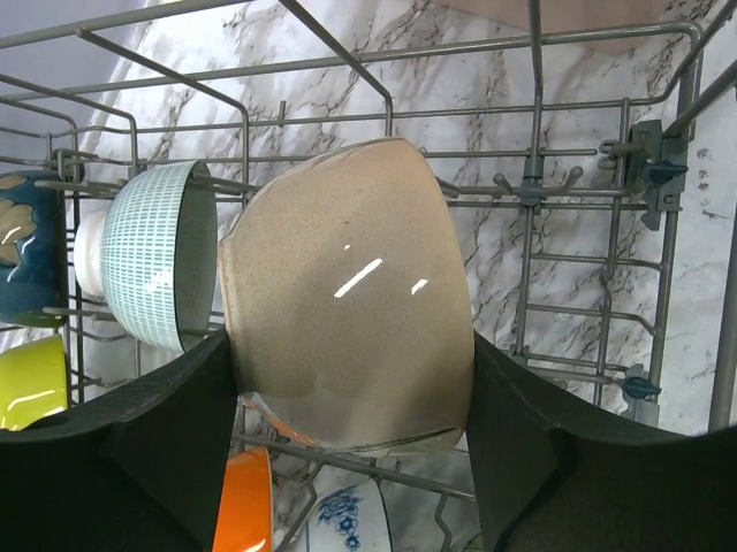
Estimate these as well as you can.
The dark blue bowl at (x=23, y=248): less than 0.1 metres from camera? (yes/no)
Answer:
No
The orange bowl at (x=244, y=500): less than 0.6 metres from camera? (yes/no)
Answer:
Yes
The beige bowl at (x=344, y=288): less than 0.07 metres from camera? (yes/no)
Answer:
No
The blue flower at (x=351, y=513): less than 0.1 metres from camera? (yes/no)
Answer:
No
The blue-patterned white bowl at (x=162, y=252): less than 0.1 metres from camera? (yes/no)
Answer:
No
